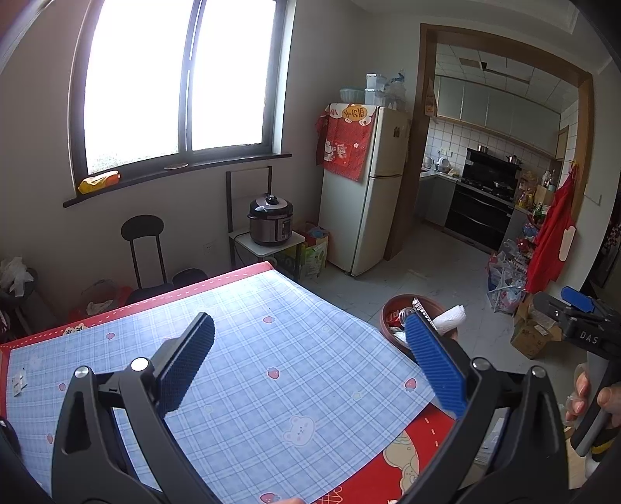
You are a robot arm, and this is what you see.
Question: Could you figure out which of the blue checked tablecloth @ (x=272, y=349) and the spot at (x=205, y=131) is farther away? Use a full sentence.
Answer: Of the blue checked tablecloth @ (x=272, y=349) and the spot at (x=205, y=131), the one sitting further away is the spot at (x=205, y=131).

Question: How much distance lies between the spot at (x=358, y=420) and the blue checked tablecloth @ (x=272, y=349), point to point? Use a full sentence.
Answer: The actual distance between the spot at (x=358, y=420) and the blue checked tablecloth @ (x=272, y=349) is close to 0.25 m.

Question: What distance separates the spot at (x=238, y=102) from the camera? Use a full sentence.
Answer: The estimated depth of the spot at (x=238, y=102) from the camera is 1.39 m.

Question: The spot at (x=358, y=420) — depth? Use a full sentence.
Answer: The distance between the lens and the spot at (x=358, y=420) is 0.36 m.

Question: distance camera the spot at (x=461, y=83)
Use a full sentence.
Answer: From where the picture was taken, the spot at (x=461, y=83) is about 2.27 m away.

